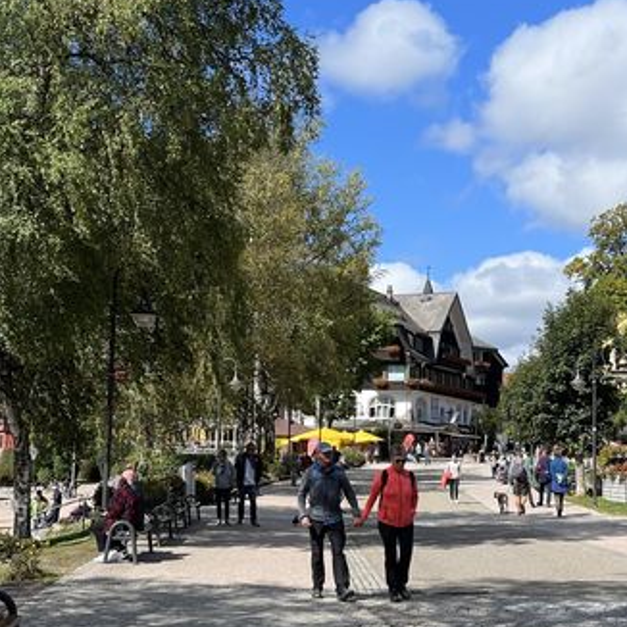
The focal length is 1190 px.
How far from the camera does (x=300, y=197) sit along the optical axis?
1627 inches

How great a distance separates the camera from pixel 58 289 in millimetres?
17710

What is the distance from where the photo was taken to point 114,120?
16.8m

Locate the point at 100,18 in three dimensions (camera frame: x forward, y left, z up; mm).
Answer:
(16483, 2986, 4146)

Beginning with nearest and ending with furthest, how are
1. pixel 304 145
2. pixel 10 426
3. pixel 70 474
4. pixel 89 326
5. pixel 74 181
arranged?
pixel 74 181
pixel 89 326
pixel 10 426
pixel 304 145
pixel 70 474

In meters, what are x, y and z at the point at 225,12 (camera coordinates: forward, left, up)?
(18.75, 1.40, 4.78)

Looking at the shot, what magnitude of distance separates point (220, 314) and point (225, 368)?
150 inches

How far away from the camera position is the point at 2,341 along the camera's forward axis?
18.5 metres

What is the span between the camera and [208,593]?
1408 centimetres

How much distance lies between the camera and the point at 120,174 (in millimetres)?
16877

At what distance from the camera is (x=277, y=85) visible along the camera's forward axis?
19177 millimetres

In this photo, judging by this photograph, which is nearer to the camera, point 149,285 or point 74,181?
point 74,181

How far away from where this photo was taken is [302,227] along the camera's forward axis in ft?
134

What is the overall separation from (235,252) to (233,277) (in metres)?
0.57

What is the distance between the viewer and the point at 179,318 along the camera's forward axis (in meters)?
22.3

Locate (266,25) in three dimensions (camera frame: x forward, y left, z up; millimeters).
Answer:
(19211, 772, 4668)

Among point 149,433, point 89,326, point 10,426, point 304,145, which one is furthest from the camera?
point 304,145

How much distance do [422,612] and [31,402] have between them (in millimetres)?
12068

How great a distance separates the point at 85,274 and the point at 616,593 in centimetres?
865

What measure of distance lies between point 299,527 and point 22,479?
20.3 ft

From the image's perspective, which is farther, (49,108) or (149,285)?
(149,285)

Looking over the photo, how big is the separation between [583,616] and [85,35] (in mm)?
10400

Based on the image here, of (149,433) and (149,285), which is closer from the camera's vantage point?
(149,285)
